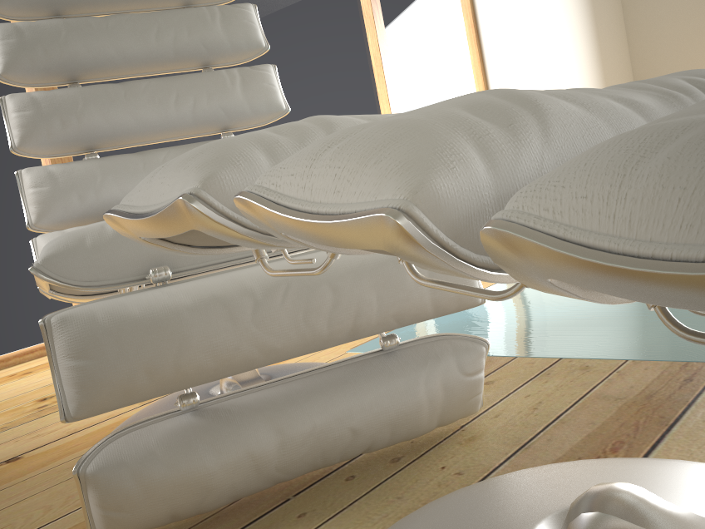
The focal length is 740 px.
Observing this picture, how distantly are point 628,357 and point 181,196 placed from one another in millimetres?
1033

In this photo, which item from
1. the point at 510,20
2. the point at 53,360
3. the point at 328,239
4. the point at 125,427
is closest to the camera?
the point at 328,239

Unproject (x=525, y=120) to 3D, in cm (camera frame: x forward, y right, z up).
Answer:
(38, 9, 7)

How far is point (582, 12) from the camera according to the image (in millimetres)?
5373

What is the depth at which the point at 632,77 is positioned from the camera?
6.00 meters

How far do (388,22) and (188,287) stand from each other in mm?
3333

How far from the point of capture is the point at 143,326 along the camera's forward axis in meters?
0.83

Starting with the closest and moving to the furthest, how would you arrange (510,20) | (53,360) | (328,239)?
(328,239) < (53,360) < (510,20)

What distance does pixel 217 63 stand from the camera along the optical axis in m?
1.62

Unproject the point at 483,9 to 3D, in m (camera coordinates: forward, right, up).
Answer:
(4.47, 0.81, 1.57)

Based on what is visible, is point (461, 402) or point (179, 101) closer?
point (461, 402)

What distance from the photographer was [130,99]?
57.5 inches

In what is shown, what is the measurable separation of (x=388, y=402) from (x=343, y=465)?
0.42 ft

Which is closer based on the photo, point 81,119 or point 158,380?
point 158,380

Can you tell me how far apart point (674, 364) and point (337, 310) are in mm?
602

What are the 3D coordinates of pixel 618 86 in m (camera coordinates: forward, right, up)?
(0.52, 0.19, 0.13)

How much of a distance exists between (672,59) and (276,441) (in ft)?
19.1

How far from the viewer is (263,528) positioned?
89 cm

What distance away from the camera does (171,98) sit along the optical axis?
1489mm

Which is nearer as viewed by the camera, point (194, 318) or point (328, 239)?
point (328, 239)

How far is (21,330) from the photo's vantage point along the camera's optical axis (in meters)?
2.41

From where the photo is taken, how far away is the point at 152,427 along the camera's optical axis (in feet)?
2.96

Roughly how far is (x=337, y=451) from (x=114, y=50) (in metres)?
0.98
